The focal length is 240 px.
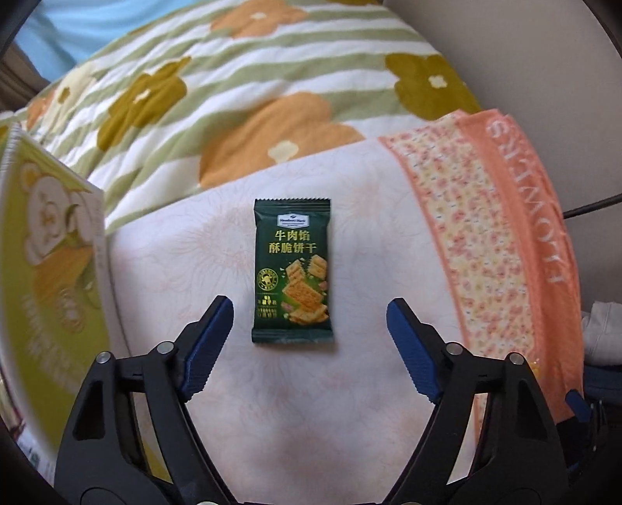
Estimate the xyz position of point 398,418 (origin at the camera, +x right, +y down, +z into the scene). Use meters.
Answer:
(0.068, 0.138, 0.137)

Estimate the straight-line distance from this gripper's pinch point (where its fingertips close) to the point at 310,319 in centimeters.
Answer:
2.0

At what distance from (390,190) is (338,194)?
1.65 inches

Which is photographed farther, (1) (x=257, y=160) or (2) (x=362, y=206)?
(1) (x=257, y=160)

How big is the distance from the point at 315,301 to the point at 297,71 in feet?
1.562

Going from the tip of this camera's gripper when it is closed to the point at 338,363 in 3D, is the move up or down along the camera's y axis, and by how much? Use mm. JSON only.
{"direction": "down", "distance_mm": 49}

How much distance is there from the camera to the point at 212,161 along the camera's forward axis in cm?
37.1

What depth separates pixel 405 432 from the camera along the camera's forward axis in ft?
0.441

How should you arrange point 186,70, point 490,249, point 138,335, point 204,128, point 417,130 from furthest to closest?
point 186,70 > point 204,128 > point 417,130 > point 490,249 > point 138,335

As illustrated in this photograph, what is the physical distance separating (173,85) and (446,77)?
0.657 m

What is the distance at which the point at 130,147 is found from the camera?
353mm

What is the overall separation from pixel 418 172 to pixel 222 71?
473 millimetres

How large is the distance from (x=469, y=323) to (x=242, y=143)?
40.8cm

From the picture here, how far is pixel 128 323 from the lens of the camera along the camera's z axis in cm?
13.6

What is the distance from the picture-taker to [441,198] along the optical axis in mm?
179

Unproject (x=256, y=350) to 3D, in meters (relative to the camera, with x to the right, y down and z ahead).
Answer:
(-0.035, 0.073, 0.143)

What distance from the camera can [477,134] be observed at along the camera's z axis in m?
0.199

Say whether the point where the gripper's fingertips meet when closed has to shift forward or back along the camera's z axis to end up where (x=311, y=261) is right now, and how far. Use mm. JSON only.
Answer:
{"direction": "forward", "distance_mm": 21}

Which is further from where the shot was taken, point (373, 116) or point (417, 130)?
point (373, 116)

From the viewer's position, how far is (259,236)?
0.154 metres

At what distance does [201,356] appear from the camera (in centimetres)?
7.4

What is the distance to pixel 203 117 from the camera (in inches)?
13.97

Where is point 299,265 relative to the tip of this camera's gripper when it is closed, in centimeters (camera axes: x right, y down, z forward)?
(-0.7, -1.8, 2.0)

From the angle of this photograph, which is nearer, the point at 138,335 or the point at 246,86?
the point at 138,335

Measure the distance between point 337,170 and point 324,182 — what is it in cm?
1.5

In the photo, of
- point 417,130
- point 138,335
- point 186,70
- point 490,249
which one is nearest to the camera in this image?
point 138,335

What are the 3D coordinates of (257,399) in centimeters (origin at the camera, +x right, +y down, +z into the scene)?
(-3.6, 11.0, 13.5)
